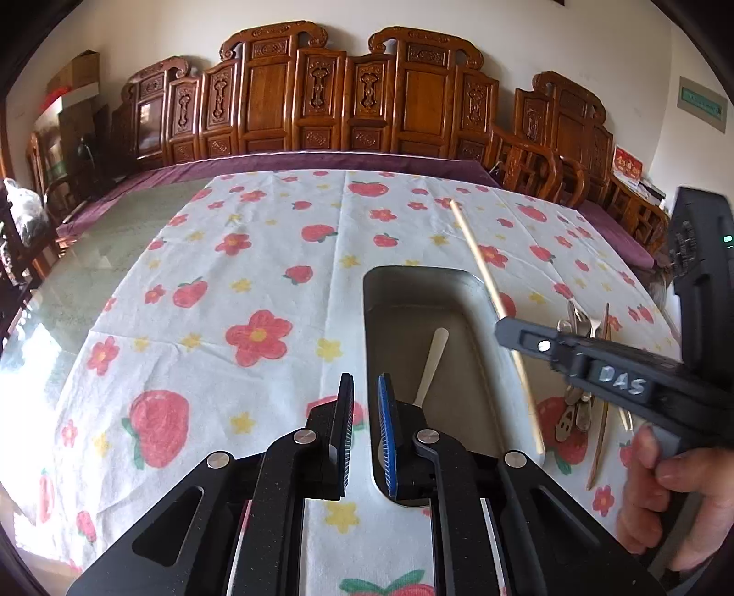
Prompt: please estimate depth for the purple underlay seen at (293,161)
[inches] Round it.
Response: 38

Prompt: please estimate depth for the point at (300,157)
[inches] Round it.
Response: 39

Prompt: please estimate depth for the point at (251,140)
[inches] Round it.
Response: 41

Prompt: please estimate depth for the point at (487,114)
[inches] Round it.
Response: 38

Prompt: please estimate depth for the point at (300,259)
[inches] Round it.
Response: 14

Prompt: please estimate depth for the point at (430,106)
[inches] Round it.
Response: 39

